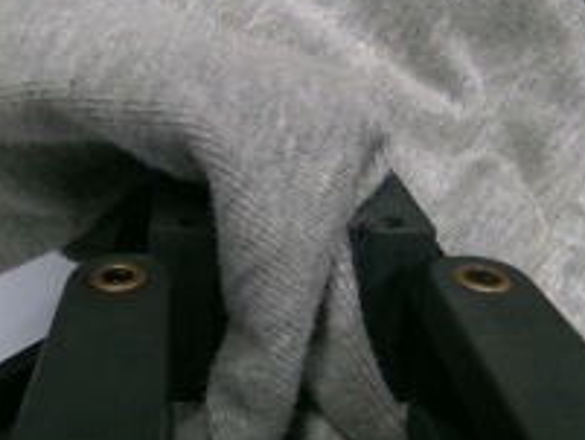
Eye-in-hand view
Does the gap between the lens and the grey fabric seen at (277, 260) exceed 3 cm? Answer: yes
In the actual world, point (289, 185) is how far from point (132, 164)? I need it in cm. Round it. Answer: The distance is about 3 cm.
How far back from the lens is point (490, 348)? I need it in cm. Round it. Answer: It's 7 cm away.
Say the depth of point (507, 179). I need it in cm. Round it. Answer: The camera is 13 cm from point (507, 179).
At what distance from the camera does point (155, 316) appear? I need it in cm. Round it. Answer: 7 cm.
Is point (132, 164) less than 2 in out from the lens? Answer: no
